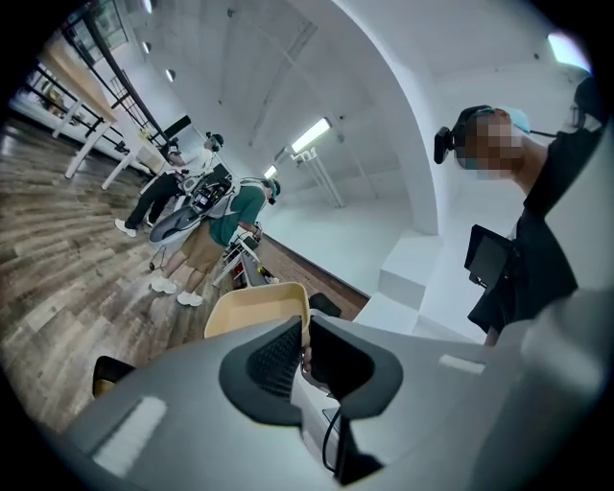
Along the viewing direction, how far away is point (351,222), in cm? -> It's 236.5 cm away.
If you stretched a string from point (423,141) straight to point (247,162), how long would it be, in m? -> My estimate is 5.793 m.
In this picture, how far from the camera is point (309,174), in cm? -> Point (309,174) sits about 348.7 cm away.
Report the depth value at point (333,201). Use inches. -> It's roughly 119.1 in from the lens.
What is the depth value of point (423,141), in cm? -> It's 64.0 cm away.
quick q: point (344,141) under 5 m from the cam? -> Yes.
